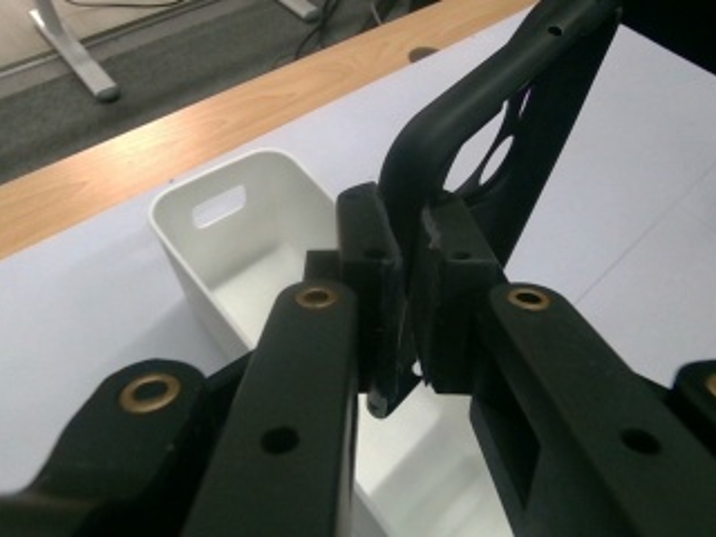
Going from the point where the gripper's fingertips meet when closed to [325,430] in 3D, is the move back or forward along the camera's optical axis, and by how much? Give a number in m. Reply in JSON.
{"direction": "back", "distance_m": 0.051}

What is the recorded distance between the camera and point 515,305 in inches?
3.08

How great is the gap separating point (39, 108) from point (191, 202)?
1486mm

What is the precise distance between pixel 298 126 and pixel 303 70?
0.123m

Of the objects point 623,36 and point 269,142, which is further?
point 623,36

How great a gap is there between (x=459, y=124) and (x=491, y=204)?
5.9 centimetres

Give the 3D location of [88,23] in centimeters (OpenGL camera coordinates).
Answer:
(-93.0, 84.6, -167.2)

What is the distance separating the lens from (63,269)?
358mm

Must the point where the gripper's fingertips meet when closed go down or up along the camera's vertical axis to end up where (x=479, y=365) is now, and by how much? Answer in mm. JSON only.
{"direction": "down", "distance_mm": 22}

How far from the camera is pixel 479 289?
8.6cm

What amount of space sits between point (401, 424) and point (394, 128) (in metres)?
0.290

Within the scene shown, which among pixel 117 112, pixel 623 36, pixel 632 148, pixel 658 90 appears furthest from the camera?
pixel 117 112

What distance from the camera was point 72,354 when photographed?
323 millimetres

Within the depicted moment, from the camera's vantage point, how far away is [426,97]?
509 millimetres

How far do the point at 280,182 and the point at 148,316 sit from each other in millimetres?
133

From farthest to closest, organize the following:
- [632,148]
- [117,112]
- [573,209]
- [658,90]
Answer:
[117,112]
[658,90]
[632,148]
[573,209]

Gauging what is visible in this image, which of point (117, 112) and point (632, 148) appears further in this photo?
point (117, 112)

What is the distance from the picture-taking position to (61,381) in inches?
12.29

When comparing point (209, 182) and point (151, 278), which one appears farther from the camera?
point (151, 278)

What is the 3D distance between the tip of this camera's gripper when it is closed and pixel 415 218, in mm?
10

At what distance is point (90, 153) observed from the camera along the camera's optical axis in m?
0.456

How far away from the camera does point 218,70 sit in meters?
1.606

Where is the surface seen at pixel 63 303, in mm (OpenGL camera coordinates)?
(-208, -25, -343)

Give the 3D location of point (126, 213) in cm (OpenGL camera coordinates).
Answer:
(-18.7, 4.4, -39.2)

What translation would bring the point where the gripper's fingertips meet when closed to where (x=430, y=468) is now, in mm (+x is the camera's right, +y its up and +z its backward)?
(39, -128, -191)

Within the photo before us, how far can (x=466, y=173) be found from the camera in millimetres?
450
